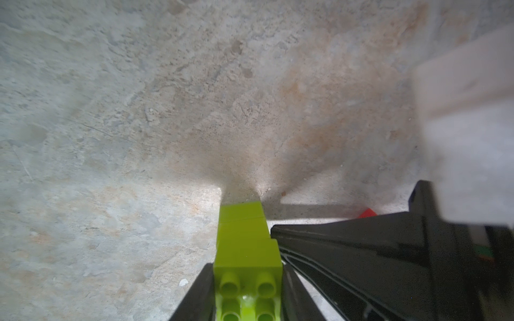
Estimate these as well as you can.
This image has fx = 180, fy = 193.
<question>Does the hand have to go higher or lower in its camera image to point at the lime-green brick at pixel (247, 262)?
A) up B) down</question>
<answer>A) up</answer>
